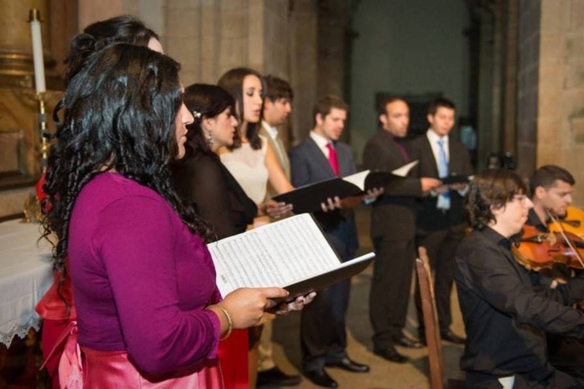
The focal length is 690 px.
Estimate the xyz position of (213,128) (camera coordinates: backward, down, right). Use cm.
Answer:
(-274, -26, -31)

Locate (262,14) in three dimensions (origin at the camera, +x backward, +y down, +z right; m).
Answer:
(-5.32, -1.39, -0.23)

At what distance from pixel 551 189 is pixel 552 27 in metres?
1.72

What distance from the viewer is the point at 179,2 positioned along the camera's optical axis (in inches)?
213

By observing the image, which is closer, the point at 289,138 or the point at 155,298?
the point at 155,298

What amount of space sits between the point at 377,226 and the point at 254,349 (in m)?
1.65

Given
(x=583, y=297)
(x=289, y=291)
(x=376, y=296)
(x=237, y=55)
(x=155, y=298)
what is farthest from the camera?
(x=237, y=55)

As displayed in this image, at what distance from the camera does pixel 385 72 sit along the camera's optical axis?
15.4 meters

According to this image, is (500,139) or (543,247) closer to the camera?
(543,247)

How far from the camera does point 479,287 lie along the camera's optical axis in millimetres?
2643

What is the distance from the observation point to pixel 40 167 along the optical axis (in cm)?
366

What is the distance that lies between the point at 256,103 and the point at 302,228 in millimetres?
1685

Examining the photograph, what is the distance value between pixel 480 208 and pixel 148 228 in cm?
189

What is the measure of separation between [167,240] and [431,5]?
15.1m

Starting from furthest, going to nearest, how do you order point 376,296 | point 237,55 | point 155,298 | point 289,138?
point 289,138, point 237,55, point 376,296, point 155,298

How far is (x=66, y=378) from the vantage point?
1661 millimetres

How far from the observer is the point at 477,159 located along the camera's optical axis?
1455 cm

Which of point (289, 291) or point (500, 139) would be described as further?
point (500, 139)

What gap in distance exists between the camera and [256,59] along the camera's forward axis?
17.5ft

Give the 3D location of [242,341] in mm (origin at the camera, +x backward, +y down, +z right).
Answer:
(-2477, 528, -178)

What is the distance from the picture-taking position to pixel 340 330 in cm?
422

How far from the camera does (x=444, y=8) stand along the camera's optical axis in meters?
15.4

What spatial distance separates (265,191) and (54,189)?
7.46 ft
